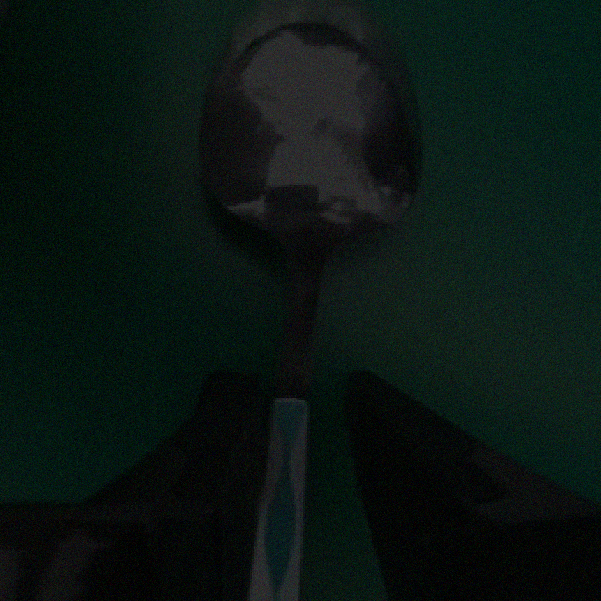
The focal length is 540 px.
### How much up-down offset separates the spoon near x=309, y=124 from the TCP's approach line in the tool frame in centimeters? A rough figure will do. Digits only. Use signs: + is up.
+5

